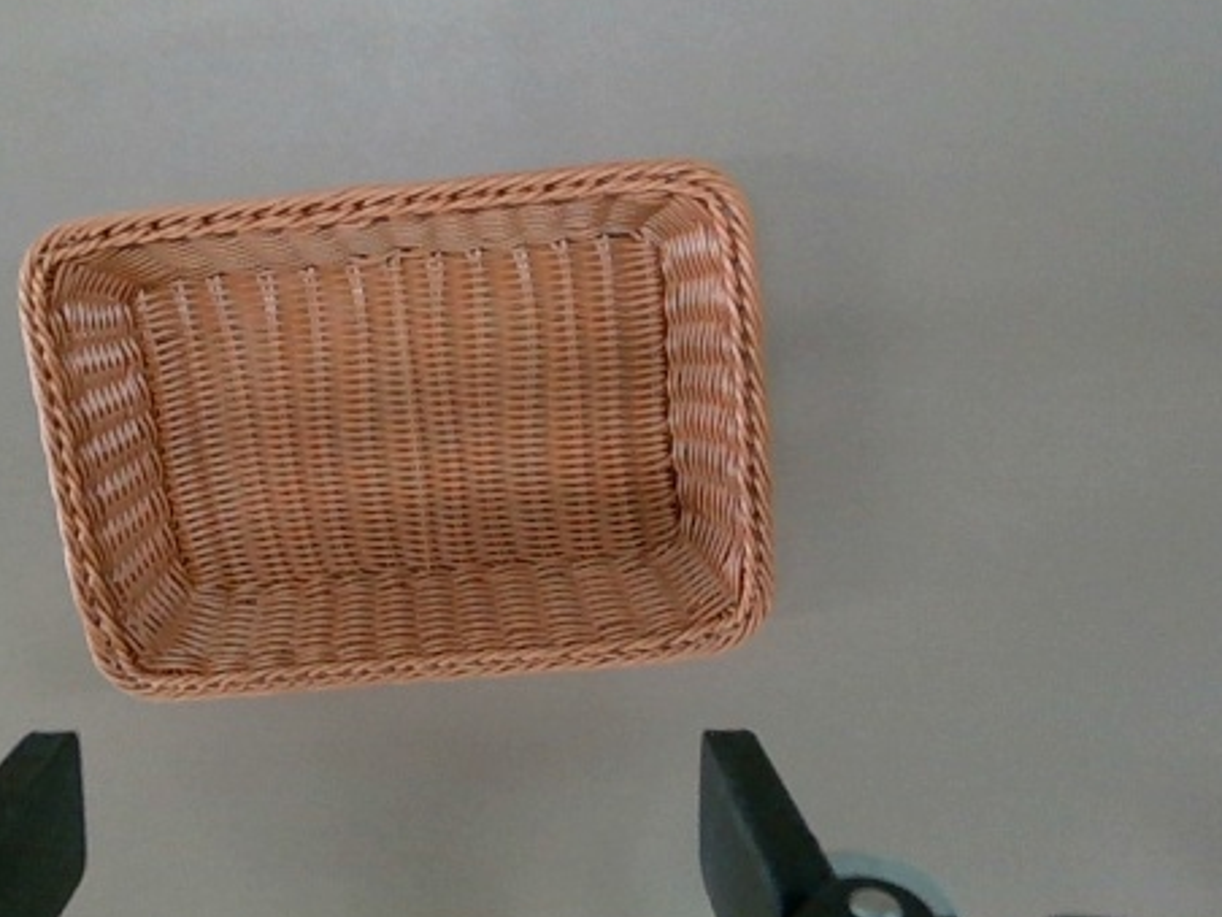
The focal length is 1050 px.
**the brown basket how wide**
about 0.241 meters

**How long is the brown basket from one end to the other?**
about 0.342 meters

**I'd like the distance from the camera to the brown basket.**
about 0.479 meters

